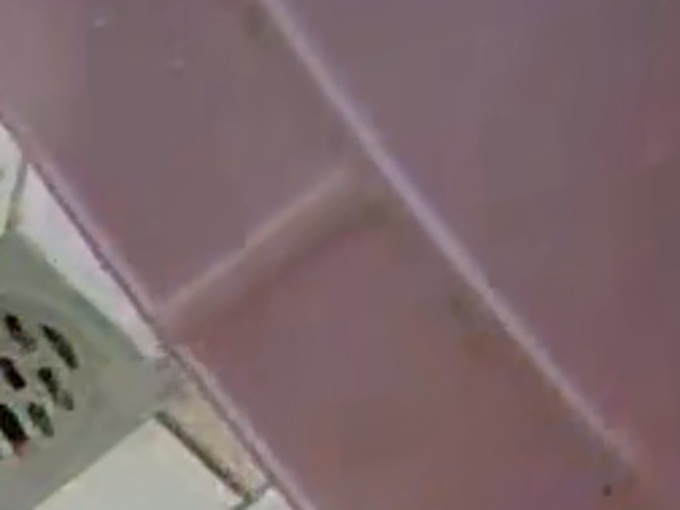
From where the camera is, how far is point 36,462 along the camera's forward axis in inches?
23.48

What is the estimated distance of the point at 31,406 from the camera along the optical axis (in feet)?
2.00

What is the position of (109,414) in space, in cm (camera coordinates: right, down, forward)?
(-8.7, 6.0, 60.7)

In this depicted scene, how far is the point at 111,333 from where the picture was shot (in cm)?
62.7

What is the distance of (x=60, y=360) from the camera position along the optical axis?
2.044 ft

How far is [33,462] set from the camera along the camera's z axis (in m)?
0.60

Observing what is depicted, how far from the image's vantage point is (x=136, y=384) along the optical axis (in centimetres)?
61.3

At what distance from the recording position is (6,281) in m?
0.65

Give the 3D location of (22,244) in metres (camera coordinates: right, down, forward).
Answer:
(-0.131, -0.004, 0.661)

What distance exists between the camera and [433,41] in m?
0.68

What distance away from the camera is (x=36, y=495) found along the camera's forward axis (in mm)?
586

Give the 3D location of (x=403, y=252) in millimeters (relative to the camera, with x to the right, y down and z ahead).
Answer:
(23, -1, 589)
